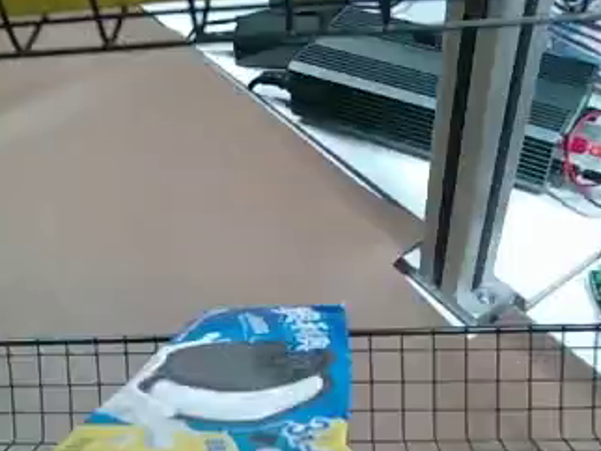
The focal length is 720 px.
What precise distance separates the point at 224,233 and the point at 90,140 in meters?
0.192

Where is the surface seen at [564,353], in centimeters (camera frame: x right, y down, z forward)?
(17.7, 8.6, 48.6)

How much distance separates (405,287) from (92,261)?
24.7cm

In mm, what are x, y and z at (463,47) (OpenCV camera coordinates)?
(85, -92, 388)

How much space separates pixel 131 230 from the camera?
593 millimetres

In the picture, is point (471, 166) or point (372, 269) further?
point (372, 269)

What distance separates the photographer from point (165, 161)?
2.153 ft

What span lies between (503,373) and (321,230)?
0.183 m

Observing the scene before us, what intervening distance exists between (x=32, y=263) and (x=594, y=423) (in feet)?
1.403

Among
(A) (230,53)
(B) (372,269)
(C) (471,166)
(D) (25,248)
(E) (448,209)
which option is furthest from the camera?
(A) (230,53)

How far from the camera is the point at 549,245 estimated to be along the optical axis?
56.2cm

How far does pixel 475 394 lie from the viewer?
1.532 ft

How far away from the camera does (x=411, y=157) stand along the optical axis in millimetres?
645

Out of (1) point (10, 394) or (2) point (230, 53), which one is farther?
(2) point (230, 53)

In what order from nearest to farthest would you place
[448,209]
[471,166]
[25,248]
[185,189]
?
[471,166], [448,209], [25,248], [185,189]

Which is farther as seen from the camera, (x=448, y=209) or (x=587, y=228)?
(x=587, y=228)

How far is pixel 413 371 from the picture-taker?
18.96 inches

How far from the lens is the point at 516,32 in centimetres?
37.2

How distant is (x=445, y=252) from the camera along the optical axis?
19.35 inches

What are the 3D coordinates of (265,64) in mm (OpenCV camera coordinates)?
(-37, -166, 762)

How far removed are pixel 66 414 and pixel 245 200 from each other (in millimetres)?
234

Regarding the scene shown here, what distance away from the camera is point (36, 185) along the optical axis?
25.24 inches

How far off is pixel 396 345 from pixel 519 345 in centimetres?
8.4
